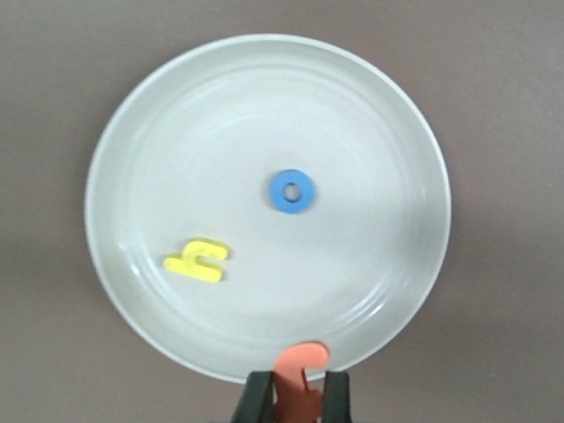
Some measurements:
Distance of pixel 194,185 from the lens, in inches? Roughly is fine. About 12 in.
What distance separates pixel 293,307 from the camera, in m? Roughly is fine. About 0.32 m.
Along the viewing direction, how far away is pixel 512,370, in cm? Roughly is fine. About 34 cm.
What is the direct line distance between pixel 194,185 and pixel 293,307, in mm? About 95 mm.
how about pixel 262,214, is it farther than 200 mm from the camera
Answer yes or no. Yes.
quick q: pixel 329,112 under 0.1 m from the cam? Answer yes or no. No.
